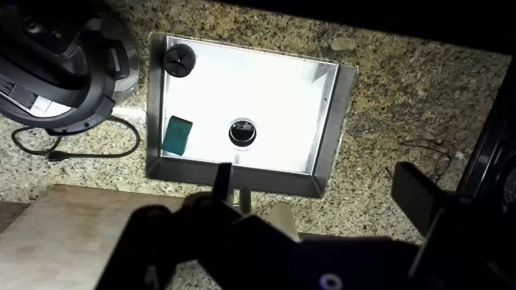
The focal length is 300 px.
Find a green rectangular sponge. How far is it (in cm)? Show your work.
Pixel: (177, 135)
Endpoints: (171, 153), (182, 118)
Span in pixels = sqrt((182 - 171)^2 + (153 - 118)^2) = 37 px
True span ≈ 12.0 cm
Distance = focal length * true span / span in pixels = 300 * 12.0 / 37 = 97.3 cm
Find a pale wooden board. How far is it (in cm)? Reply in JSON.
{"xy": [61, 241], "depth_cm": 65.9}
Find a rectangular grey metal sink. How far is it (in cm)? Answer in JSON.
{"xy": [333, 121], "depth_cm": 87.9}
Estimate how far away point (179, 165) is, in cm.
94.5
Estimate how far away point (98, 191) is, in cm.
83.6
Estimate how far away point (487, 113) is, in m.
0.815
